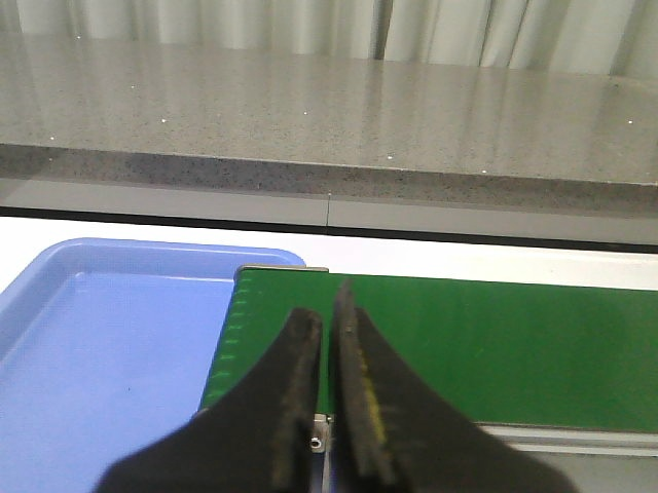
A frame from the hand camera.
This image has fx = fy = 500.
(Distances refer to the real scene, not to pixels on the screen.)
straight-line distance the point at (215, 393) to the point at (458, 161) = 40.7 centimeters
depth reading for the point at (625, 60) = 110.3 centimeters
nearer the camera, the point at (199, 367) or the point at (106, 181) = the point at (199, 367)
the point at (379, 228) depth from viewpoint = 61.9 centimeters
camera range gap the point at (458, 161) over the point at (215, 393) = 28.9 centimeters
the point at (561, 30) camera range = 106.7 centimeters
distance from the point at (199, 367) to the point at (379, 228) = 28.4 centimeters
